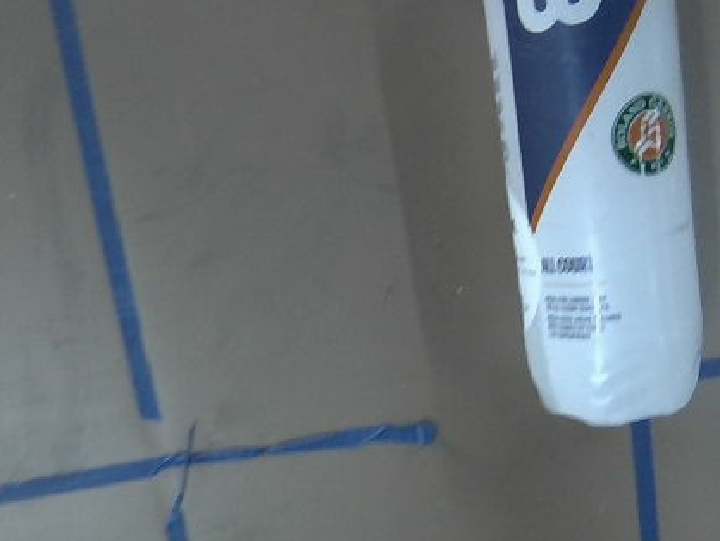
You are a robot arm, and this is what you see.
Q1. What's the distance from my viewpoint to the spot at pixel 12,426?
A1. Close to 15.3 inches.

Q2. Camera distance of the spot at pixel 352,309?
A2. The camera is 15.3 inches from the spot at pixel 352,309.

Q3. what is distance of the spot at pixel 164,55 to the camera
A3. 14.4 inches from the camera.

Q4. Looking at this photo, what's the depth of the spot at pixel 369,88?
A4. Close to 14.7 inches.

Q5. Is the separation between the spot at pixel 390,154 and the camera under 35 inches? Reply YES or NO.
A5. YES

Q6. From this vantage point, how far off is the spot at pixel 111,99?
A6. Around 14.4 inches.

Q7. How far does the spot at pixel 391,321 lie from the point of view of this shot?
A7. 15.4 inches from the camera.

